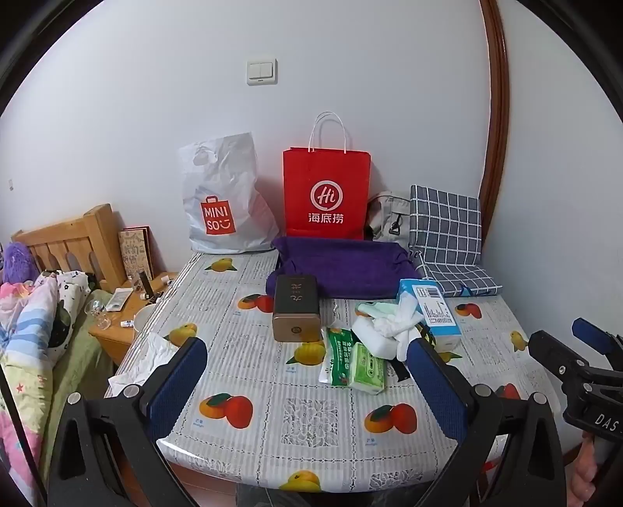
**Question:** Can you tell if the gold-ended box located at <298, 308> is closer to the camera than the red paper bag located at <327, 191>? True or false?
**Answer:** true

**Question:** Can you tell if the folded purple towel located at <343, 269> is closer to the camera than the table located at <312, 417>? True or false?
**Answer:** false

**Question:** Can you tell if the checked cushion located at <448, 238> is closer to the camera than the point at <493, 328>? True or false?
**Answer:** false

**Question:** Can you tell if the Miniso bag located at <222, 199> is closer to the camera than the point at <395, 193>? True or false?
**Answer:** true

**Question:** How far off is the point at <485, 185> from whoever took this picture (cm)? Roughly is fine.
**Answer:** 66 centimeters

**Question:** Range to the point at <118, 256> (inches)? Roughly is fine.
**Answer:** 30 inches

